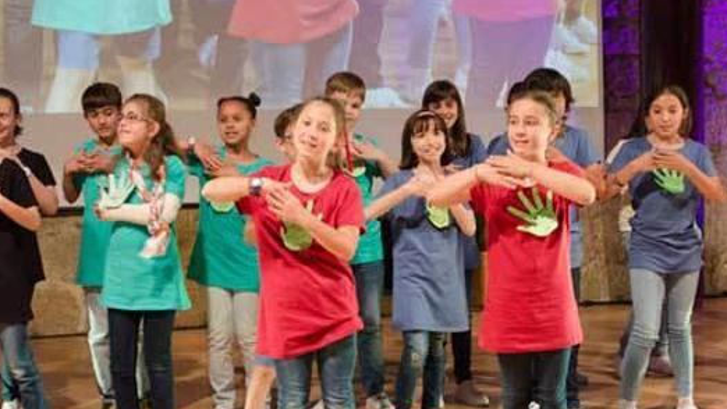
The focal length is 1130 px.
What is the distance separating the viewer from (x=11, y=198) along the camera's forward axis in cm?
362

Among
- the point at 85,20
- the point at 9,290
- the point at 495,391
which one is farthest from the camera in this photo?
the point at 85,20

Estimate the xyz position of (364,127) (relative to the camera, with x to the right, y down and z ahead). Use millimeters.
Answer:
(4, -425, 6222)

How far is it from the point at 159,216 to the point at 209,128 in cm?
248

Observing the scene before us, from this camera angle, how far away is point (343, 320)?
9.95 ft

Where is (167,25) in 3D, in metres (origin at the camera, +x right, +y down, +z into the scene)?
(-1.03, -0.94, 5.99)

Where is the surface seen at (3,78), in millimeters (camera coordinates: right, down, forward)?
(-1838, -644, 5819)

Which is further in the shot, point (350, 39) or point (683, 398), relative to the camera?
point (350, 39)

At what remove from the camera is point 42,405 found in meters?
3.78

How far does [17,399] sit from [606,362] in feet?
8.38

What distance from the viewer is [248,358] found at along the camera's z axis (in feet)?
13.1

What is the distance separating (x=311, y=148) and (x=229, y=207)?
94cm

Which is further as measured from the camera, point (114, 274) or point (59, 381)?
point (59, 381)

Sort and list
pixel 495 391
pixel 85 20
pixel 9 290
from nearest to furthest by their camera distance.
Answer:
pixel 9 290 < pixel 495 391 < pixel 85 20

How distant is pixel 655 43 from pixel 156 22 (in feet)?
9.28

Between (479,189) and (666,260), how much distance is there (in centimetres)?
107

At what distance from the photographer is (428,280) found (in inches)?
144

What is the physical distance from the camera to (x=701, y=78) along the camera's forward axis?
21.6 feet

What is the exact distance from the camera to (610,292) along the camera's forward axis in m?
6.89

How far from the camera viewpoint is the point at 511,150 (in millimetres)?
3240

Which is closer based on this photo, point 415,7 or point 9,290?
point 9,290

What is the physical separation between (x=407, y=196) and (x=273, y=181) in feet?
1.88

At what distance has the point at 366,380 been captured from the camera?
4158 millimetres
